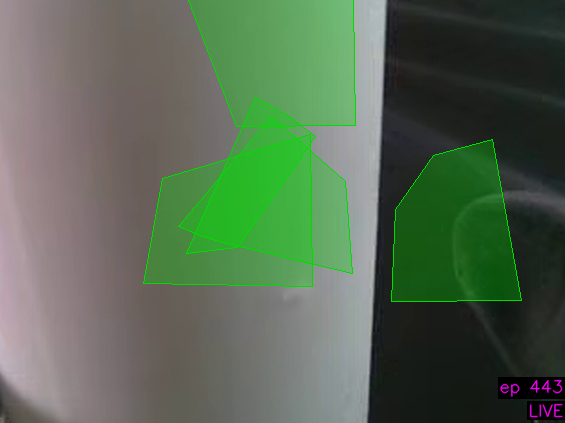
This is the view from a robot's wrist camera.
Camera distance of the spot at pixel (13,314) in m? It's about 0.060 metres away.
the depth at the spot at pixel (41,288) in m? 0.058 metres, roughly.
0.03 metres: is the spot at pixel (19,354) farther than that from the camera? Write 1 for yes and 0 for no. 1
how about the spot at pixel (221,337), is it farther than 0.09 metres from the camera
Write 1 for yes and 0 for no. 0
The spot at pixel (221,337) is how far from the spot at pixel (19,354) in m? Around 0.018 metres.
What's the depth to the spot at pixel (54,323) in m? Looks like 0.059 metres.
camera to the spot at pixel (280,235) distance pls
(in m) Approximately 0.061 metres.
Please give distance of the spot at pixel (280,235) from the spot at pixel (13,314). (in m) Best guess: 0.024 metres.
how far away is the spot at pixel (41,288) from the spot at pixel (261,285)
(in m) Looks like 0.018 metres.
